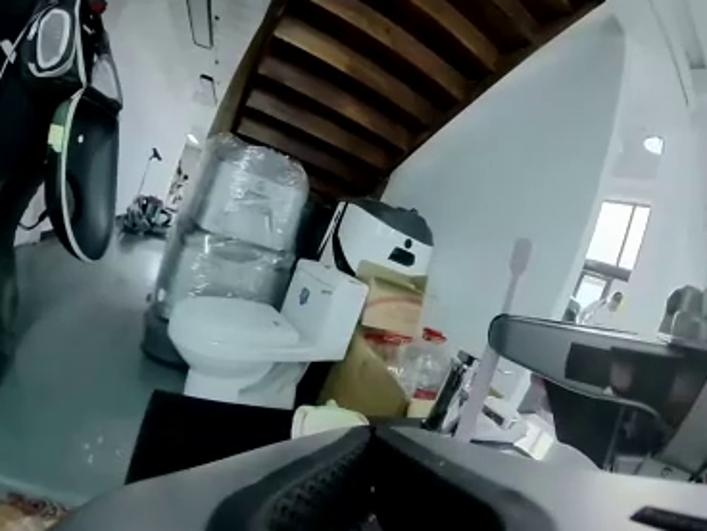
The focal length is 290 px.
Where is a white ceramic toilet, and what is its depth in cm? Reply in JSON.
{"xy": [243, 351], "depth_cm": 91.6}
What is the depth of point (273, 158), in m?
1.198
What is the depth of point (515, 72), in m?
1.451
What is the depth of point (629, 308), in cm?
144.3
